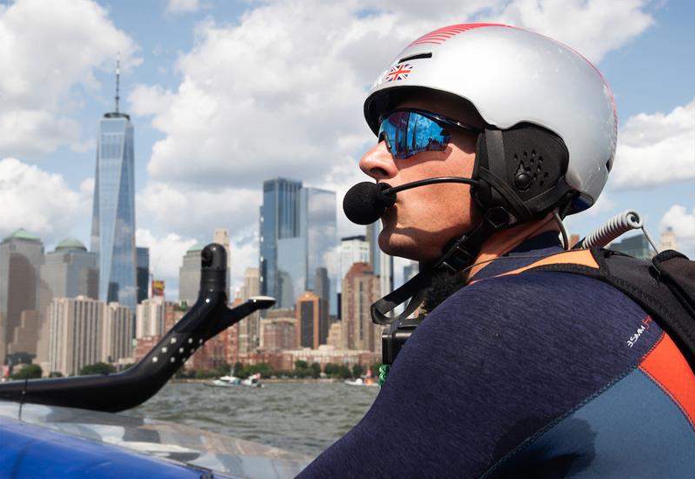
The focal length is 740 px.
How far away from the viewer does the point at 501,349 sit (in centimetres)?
94

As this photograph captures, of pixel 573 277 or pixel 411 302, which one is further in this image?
pixel 411 302

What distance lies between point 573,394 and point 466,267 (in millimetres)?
563

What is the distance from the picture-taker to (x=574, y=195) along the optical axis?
61.6 inches

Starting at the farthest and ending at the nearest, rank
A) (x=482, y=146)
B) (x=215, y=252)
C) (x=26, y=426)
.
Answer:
(x=215, y=252) > (x=26, y=426) > (x=482, y=146)

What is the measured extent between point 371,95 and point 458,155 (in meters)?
0.27

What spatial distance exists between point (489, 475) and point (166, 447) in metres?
4.05

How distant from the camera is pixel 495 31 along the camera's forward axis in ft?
5.29

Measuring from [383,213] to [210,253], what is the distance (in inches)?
229

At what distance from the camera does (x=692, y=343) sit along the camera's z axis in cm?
103

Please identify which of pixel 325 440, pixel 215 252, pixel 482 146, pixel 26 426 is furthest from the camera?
pixel 325 440

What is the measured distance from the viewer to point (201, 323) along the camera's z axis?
7.81 m

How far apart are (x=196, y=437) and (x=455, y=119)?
4.59 meters

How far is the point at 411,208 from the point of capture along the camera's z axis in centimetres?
149

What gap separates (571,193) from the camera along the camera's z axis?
1543 millimetres

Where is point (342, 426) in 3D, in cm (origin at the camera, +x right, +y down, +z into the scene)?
(-16, 562, 2239)

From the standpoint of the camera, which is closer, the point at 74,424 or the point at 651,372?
the point at 651,372

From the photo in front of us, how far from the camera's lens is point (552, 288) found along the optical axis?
100 cm

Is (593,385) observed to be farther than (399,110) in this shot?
No

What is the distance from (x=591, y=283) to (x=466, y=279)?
1.56 feet

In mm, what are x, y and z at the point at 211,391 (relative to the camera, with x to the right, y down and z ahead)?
(-13857, 15511, 76071)

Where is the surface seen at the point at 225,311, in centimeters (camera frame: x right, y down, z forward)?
(-129, 76, 787)

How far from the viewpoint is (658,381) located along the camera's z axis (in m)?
1.01
